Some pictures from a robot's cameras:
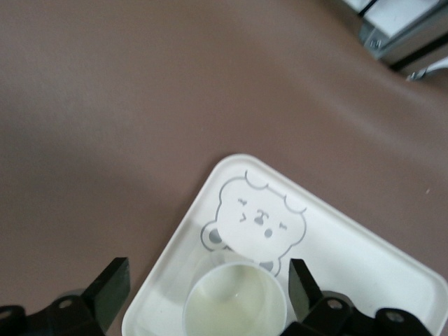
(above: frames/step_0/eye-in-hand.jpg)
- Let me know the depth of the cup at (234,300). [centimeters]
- About 27.1 centimeters
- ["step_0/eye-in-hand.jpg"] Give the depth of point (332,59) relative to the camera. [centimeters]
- About 30.8 centimeters
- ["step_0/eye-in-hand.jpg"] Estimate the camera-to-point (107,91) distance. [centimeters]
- About 27.1 centimeters
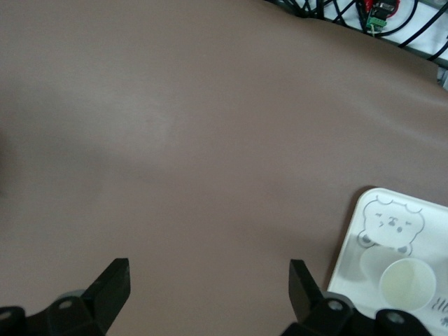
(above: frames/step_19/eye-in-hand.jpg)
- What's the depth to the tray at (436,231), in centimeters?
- About 44.3 centimeters
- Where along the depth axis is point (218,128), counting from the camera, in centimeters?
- About 45.0 centimeters
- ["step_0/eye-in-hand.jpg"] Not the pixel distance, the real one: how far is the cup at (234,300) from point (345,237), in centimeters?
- About 13.6 centimeters
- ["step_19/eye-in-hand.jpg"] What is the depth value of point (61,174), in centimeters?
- About 46.4 centimeters
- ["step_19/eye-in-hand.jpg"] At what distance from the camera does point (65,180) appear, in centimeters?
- About 46.4 centimeters
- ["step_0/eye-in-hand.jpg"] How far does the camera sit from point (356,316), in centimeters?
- About 10.3 centimeters
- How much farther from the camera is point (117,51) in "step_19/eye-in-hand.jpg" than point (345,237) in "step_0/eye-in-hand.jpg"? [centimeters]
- 15.4 centimeters
